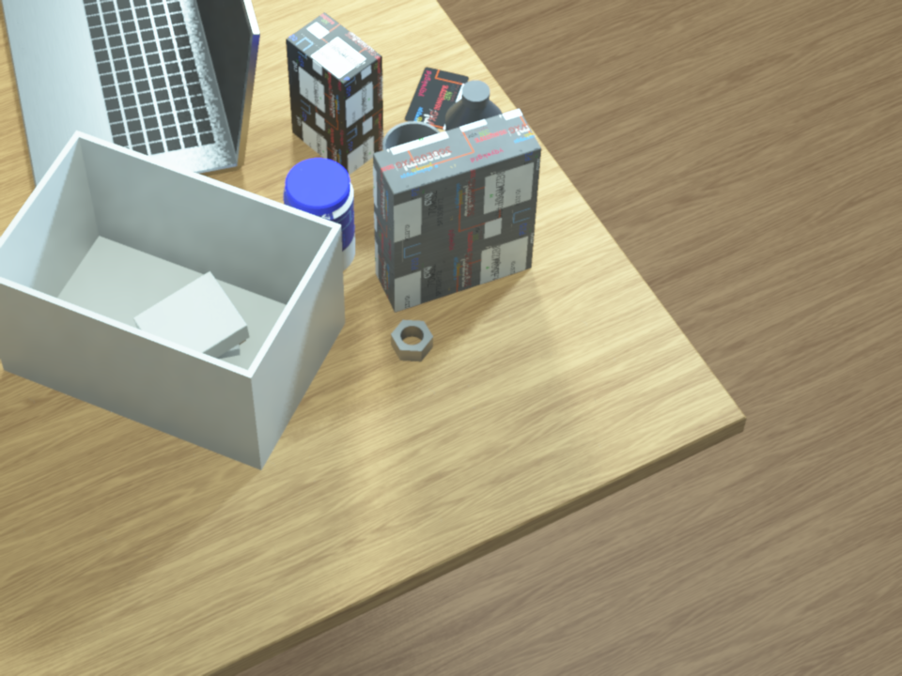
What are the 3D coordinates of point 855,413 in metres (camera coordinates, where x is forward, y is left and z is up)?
(3.223, -0.638, -0.119)

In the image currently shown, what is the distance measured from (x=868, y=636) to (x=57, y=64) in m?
1.456

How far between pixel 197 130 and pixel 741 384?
1.242m

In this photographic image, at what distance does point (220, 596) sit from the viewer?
1988 mm

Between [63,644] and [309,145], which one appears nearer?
[63,644]

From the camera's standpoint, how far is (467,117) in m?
2.175

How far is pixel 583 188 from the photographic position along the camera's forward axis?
11.392ft

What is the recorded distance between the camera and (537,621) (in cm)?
300.6

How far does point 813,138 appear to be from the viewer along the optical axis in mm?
3544

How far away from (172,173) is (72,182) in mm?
118

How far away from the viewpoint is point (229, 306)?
205.4 cm

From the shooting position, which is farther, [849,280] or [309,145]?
[849,280]

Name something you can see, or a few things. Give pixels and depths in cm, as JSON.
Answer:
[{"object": "nut", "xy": [412, 331], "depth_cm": 216.0}, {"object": "card", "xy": [435, 97], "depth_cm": 235.8}]

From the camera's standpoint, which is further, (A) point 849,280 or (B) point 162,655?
(A) point 849,280

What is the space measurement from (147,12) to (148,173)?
0.384 meters

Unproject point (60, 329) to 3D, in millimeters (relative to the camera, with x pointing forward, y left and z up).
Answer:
(2012, 384, 9)

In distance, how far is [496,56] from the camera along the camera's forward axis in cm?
364.0

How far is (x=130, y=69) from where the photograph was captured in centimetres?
235.9
